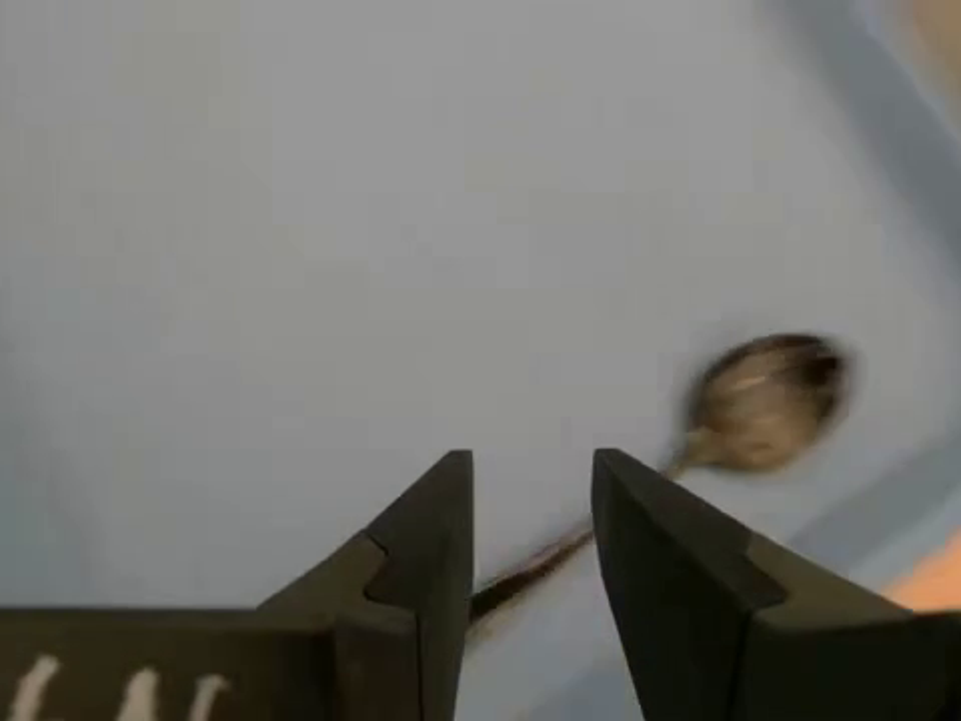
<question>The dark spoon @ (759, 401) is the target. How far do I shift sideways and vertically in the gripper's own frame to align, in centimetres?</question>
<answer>Go 8.1cm to the right and 2.7cm down.</answer>
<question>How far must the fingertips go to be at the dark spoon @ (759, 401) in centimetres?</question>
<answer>The dark spoon @ (759, 401) is 12.4cm away.</answer>
